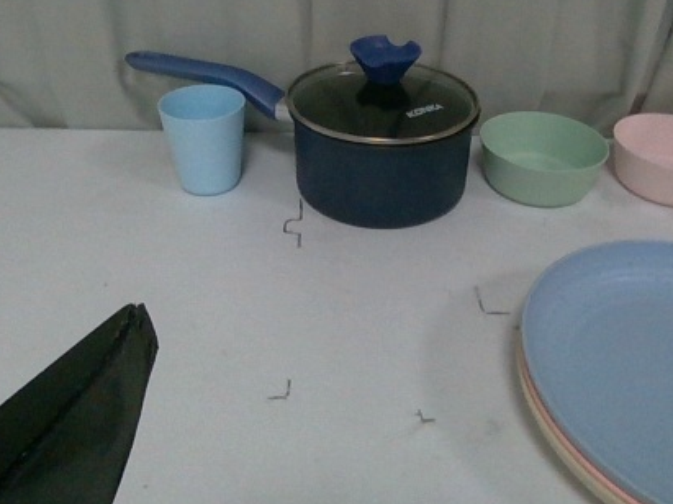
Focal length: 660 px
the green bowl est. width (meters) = 0.11
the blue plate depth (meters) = 0.45
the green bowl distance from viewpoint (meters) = 0.65
